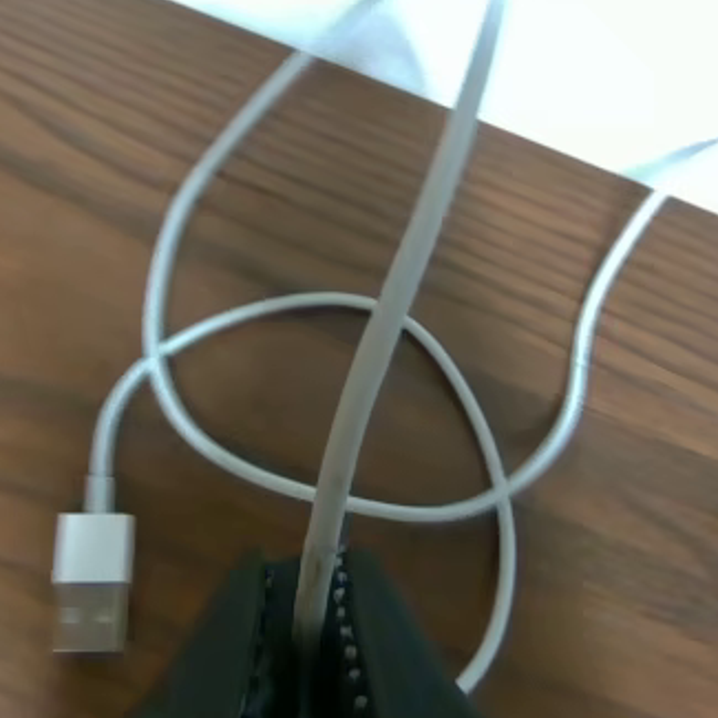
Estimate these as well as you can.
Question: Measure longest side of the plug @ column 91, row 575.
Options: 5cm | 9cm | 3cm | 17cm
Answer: 3cm

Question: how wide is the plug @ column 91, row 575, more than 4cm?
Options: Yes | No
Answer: No

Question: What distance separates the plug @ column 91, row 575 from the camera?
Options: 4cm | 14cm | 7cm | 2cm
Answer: 14cm

